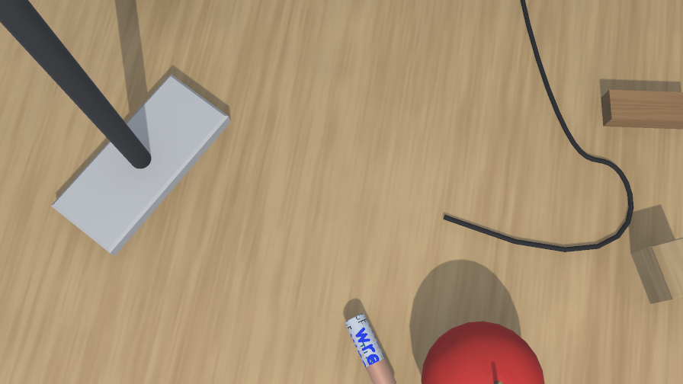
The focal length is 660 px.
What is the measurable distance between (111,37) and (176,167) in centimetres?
12.3

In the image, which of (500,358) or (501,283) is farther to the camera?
(501,283)

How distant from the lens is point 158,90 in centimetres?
47.2

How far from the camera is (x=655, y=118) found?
18.70 inches

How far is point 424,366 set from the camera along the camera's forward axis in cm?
40.5

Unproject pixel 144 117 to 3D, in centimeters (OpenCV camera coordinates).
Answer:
(-14.0, -5.3, 46.6)

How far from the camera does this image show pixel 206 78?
1.612 ft

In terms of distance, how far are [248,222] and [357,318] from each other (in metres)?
0.103

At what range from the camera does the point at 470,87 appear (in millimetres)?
495

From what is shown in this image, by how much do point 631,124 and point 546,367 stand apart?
0.619 ft

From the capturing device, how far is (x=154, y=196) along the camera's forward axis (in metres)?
0.451

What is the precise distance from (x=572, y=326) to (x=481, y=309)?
6.3 centimetres

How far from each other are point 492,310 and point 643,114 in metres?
0.181

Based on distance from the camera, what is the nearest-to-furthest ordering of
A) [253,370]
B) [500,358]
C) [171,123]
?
[500,358] < [253,370] < [171,123]

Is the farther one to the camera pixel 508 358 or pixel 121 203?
pixel 121 203

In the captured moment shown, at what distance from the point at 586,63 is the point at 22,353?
0.453 meters

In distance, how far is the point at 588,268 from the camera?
460mm

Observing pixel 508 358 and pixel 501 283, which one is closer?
pixel 508 358

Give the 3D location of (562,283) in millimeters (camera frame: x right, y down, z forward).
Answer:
(153, 64, 457)

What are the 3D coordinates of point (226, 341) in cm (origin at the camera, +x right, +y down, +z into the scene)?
(-7.7, 10.0, 44.1)

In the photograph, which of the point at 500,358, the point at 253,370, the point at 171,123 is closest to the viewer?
the point at 500,358

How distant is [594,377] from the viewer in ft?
1.444

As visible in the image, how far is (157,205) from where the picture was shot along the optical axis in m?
0.460
